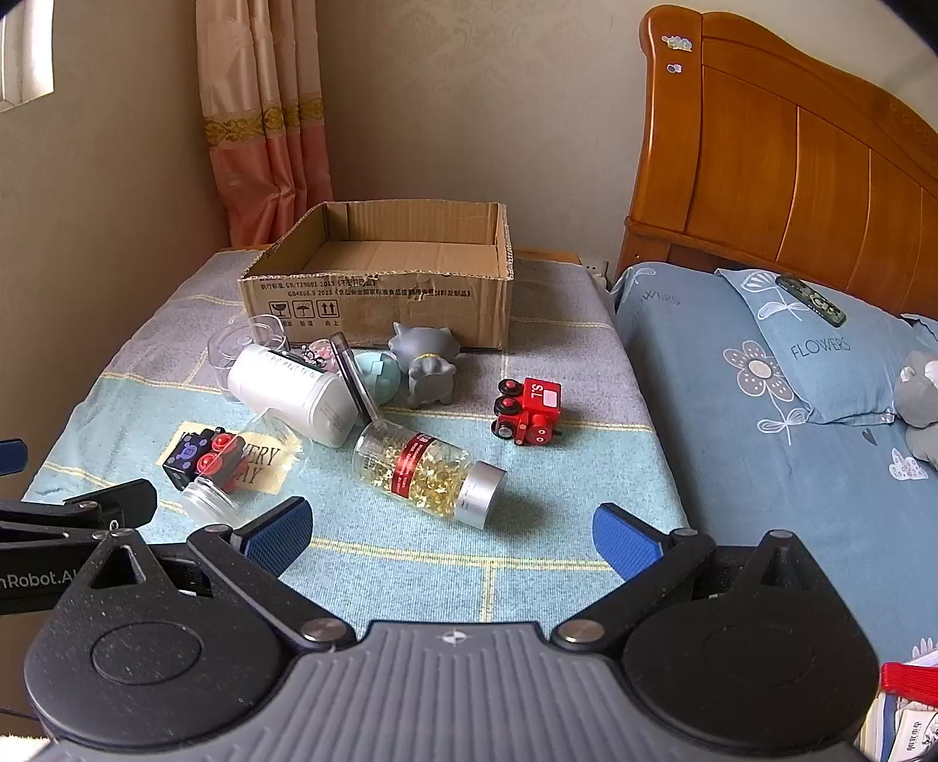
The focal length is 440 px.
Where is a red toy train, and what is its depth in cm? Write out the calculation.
Position in the image: (528, 411)
Opposite edges: (493, 409), (560, 414)
Span in pixels = sqrt((560 - 493)^2 + (414 - 409)^2) = 67 px
Actual span: about 5.0 cm
Distance from the camera = focal length * actual span / span in pixels = 440 * 5.0 / 67 = 32.8 cm
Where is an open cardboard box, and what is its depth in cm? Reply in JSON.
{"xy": [381, 282], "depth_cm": 36.3}
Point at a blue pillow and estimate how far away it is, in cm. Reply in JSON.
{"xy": [821, 352], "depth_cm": 53.1}
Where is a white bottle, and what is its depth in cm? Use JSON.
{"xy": [291, 393], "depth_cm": 27.9}
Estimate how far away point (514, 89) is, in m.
0.814
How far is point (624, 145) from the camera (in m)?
0.853
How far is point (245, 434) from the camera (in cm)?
32.6
